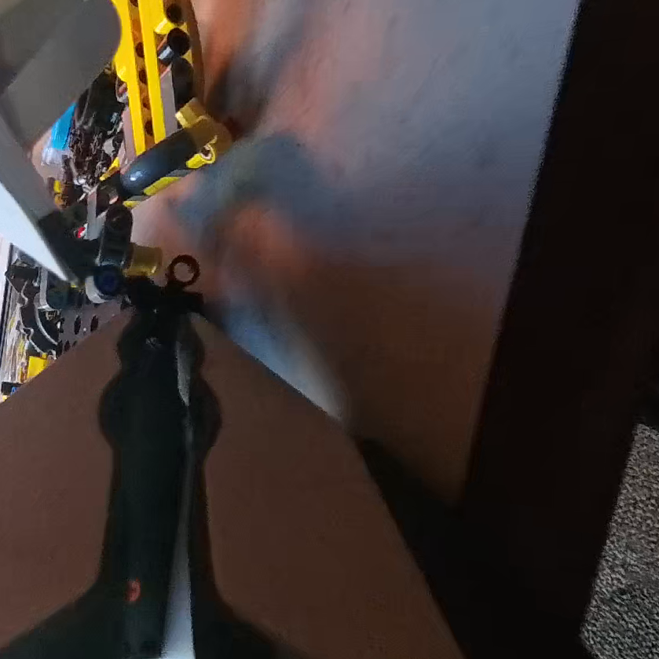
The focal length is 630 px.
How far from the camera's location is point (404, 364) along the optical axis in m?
0.11

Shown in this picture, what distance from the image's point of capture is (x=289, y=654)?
0.211 feet

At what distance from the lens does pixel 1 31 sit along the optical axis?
117 mm

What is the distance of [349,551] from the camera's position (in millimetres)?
79

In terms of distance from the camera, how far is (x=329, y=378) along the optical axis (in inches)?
4.98

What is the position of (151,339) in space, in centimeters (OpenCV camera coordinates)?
(-4.6, 0.3, 15.7)

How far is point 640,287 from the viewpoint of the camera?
10.5 cm

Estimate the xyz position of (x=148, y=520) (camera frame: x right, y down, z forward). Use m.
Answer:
(-0.049, 0.052, 0.162)

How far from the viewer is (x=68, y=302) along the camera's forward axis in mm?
196

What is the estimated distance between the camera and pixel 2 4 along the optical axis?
0.378 ft

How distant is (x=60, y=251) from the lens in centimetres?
12.6
